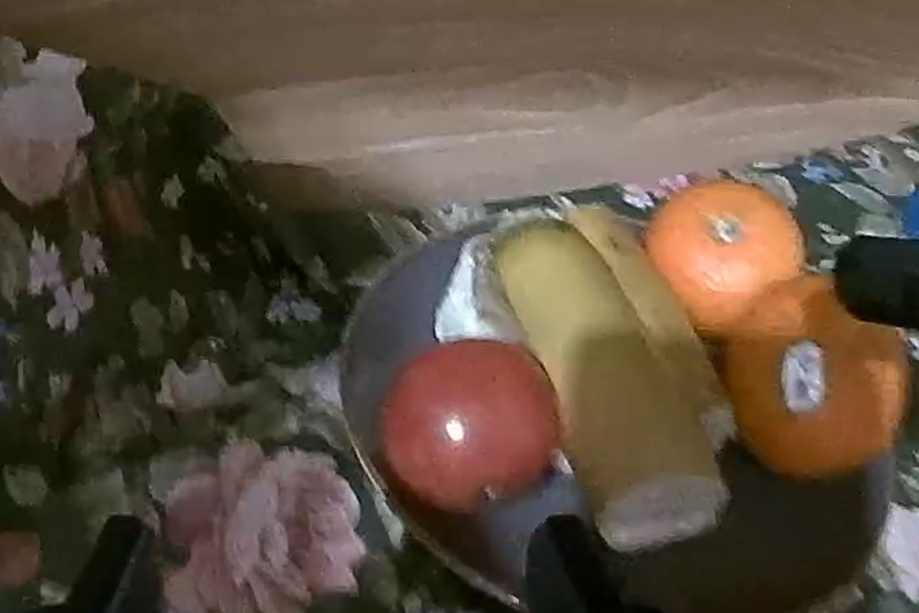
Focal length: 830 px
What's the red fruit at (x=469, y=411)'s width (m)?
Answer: Roughly 0.046m.
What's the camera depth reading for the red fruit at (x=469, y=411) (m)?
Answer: Roughly 0.206m.
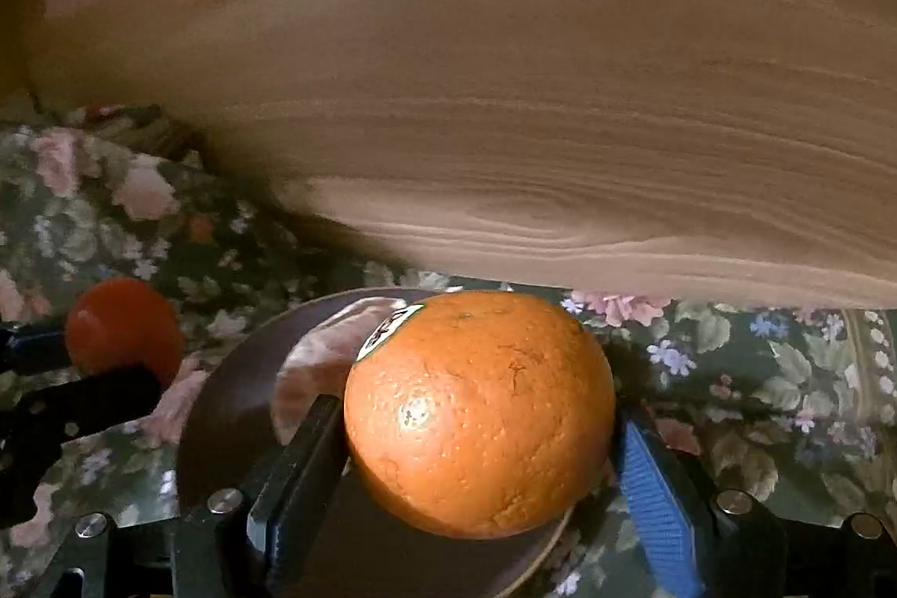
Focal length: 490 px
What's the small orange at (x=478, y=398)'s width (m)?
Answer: Roughly 0.060m.
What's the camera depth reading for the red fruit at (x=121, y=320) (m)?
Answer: Roughly 0.134m.
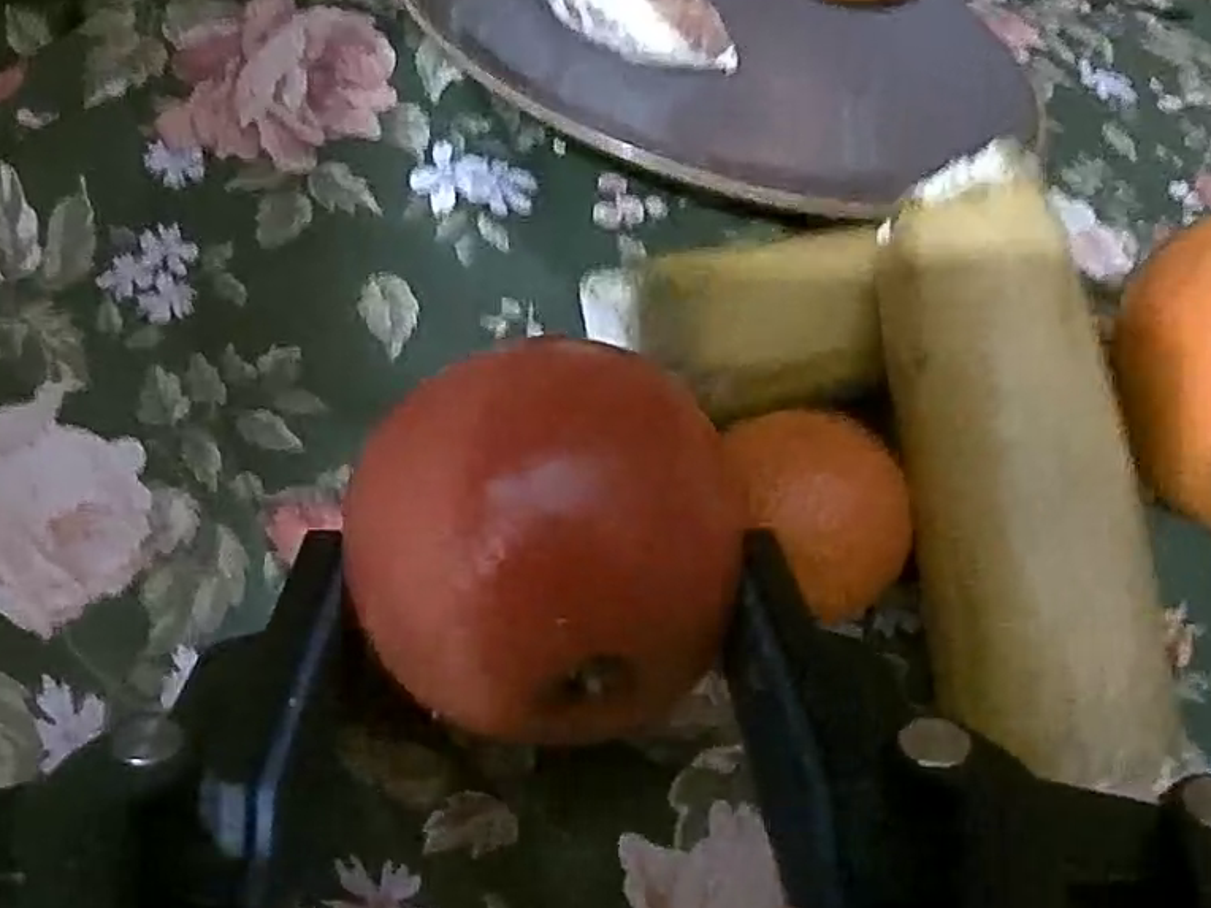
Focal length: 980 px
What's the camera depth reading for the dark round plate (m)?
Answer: Roughly 0.261m.
